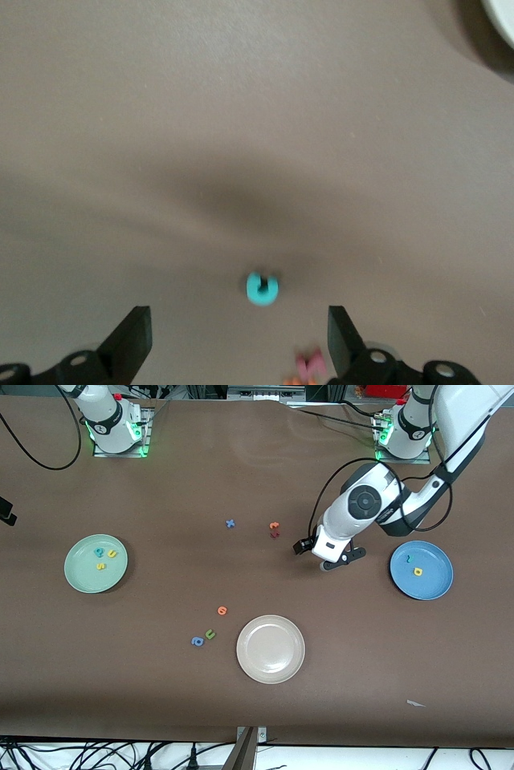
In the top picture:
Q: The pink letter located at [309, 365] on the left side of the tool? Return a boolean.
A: False
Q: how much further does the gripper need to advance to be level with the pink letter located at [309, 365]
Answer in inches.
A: Still 4 inches.
